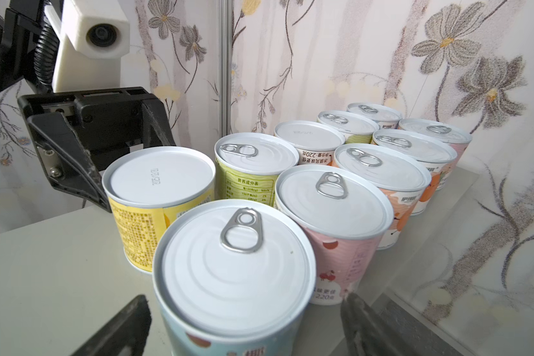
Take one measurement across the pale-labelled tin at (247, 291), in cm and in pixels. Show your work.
Real size ≈ 6.3 cm
Opposite edges: (154, 291), (312, 291)
Apparent size = 312 − 154 = 158 px
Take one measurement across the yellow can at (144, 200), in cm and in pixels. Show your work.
Real size ≈ 7.8 cm
Opposite edges: (119, 231), (190, 148)
Apparent size = √((190 − 119)² + (231 − 148)²) = 109 px
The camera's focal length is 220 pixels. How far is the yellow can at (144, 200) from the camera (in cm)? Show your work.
Distance = focal length × real size / apparent size = 220 × 7.8 / 109 = 15.7 cm
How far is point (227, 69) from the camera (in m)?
0.799
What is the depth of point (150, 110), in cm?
20.7
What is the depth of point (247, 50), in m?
0.720
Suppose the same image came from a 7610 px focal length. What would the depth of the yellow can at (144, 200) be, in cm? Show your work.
Distance = focal length × real size / apparent size = 7610 × 7.8 / 109 = 544.6 cm
